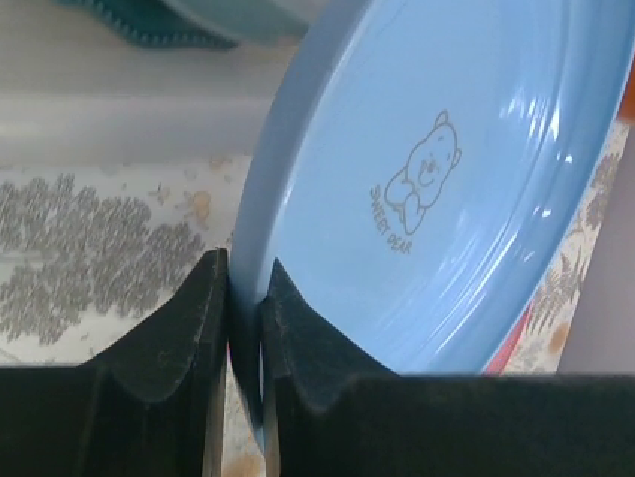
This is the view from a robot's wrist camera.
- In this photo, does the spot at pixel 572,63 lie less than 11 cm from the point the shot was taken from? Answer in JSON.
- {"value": false}
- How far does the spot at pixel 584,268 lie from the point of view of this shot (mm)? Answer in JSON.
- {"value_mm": 723}
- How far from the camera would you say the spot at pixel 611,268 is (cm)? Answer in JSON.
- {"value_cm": 75.5}
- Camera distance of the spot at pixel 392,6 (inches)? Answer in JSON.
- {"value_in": 5.6}
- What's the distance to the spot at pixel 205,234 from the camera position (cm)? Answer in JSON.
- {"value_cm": 33.9}
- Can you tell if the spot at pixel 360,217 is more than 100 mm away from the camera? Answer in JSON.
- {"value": true}
